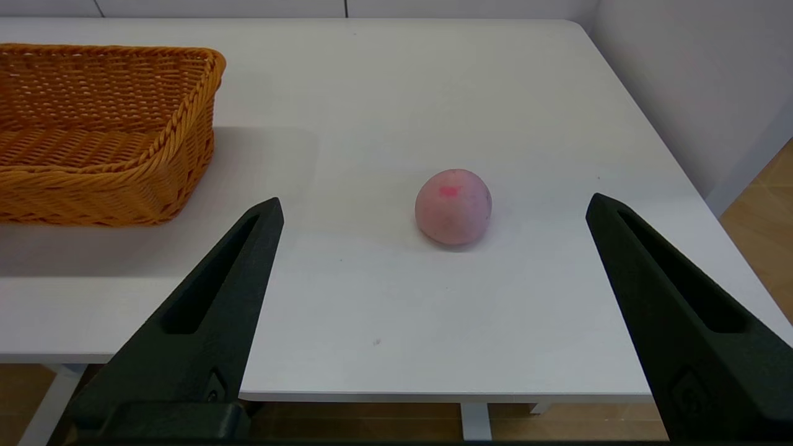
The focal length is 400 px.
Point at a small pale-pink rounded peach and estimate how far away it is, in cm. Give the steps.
Pixel: (453, 207)
Opposite edges: (453, 169), (453, 248)
Size in the image = 248 - 169 = 79 px
Actual size ≈ 5.8 cm
Distance from the camera = focal length · actual size / size in the image = 400 · 5.8 / 79 = 29.4 cm
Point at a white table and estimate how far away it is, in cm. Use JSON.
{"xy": [396, 92], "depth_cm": 45.4}
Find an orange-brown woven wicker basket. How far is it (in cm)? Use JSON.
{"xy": [105, 133], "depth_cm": 40.2}
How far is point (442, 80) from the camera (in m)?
0.473
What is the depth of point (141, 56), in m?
0.362
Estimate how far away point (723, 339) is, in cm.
7.5
